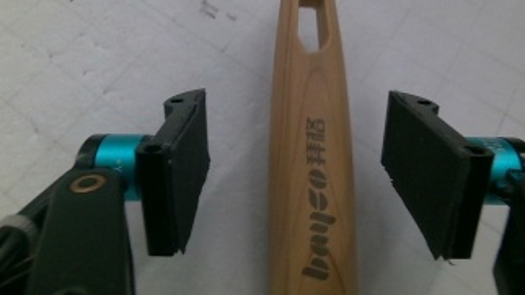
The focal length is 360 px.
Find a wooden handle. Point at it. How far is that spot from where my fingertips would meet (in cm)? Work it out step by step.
Where the fingertips would meet: pixel (292, 122), depth ≈ 11.4 cm
Wooden handle: pixel (312, 170), depth ≈ 9.2 cm
Ahead = object depth - fingertip depth = 9.2 - 11.4 = -2.2 cm
Right of the fingertips ≈ 0.3 cm
Down from the fingertips ≈ 1.1 cm
Straight-line distance = sqrt(ahead^2 + right^2 + down^2) = sqrt((-2.2)^2 + 0.3^2 + 1.1^2) = 2.5 cm
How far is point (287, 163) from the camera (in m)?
0.094
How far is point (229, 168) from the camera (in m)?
0.115
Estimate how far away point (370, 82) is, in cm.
13.0
